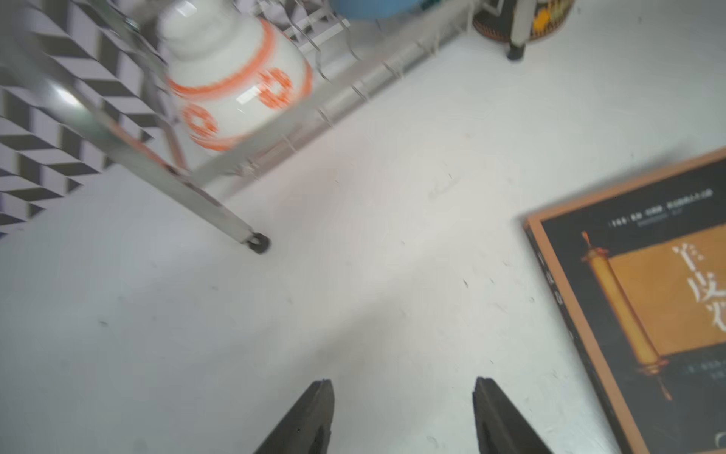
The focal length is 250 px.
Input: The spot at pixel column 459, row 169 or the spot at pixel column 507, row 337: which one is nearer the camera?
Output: the spot at pixel column 507, row 337
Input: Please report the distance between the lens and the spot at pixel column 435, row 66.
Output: 276 mm
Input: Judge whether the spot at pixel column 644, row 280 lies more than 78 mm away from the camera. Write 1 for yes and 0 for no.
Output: 1
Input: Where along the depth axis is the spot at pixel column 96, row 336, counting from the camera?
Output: 244 mm
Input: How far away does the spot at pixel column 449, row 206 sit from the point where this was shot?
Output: 217 mm
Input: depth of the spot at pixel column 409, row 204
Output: 225 mm
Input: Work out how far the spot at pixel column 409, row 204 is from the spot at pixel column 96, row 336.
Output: 321 mm
